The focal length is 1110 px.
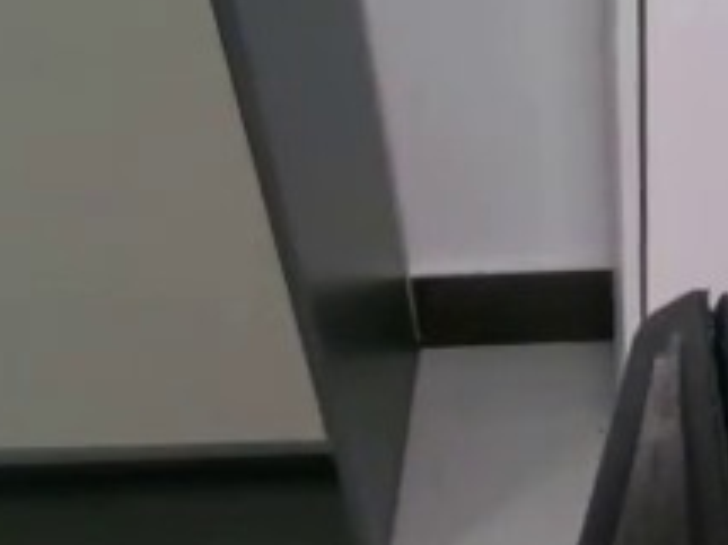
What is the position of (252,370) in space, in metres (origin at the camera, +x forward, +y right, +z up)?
(0.654, -0.060, -0.057)

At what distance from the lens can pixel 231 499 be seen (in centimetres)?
78.7

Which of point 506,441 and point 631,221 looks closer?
point 631,221

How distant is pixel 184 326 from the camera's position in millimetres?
642

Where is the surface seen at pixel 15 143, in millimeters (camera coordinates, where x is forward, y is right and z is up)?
(592, -162, 60)

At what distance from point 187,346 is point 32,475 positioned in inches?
9.87

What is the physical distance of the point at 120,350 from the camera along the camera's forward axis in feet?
2.157

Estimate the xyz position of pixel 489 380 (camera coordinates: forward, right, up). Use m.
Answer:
(0.900, 0.102, -0.089)

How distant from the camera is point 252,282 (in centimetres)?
61.9

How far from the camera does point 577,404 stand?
860 mm

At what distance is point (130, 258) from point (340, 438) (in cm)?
16.0

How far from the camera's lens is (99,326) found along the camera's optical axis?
0.650m

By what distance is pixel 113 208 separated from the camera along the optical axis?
0.604m

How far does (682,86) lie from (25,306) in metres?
0.368

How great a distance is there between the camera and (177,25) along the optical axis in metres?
0.545

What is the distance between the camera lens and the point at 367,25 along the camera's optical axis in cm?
81.0

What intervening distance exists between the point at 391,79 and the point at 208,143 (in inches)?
11.19

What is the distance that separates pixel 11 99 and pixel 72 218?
0.065m

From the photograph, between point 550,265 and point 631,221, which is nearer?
point 631,221

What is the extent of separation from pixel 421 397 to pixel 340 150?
0.864ft
